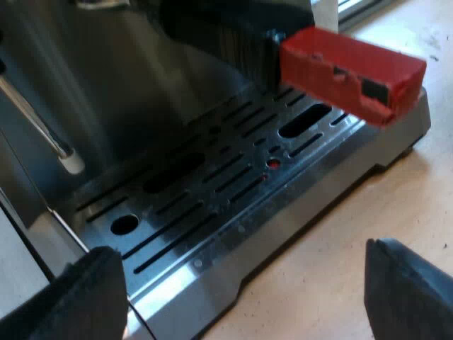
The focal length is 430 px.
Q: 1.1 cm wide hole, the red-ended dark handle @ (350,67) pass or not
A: no
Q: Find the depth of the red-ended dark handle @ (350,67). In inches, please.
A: ~5 in
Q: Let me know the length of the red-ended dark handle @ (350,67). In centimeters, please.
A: ~5 cm
